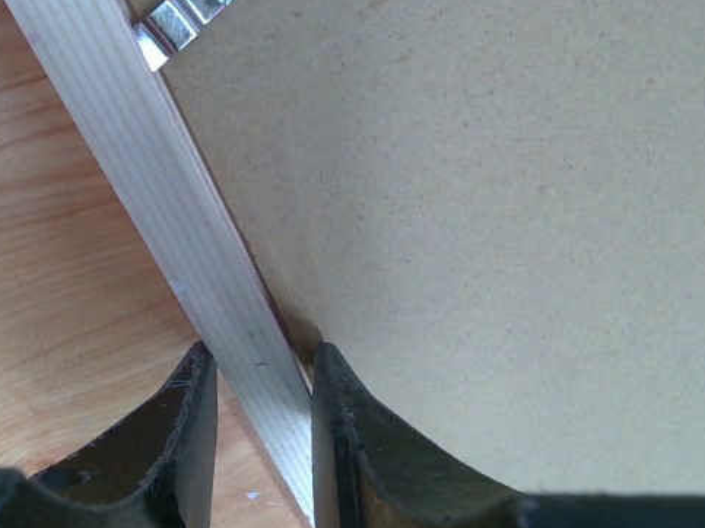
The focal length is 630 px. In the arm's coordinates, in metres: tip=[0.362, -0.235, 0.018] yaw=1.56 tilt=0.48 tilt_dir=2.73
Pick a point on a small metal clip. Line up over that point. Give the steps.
Small metal clip: pixel (180, 16)
Where the gripper would land: (265, 355)
Error right in the picture ≈ -0.017 m
Error up in the picture ≈ 0.074 m
Picture right, in the arm's axes = (cos(yaw), sin(yaw)) = (cos(1.56), sin(1.56)) = (0.011, 1.000)
Picture up, in the arm's axes = (-sin(yaw), cos(yaw)) = (-1.000, 0.011)
Move = error right × picture right + error up × picture up = -0.017 × (0.011, 1.000) + 0.074 × (-1.000, 0.011) = (-0.074, -0.016) m
Target = tip + move = (0.362, -0.235) + (-0.074, -0.016) = (0.288, -0.251) m
Length of the move = √((-0.074)² + (-0.016)²) = 0.076 m
Lined up to begin with (within 0.02 m)? 0.076 ≥ 0.02, so no
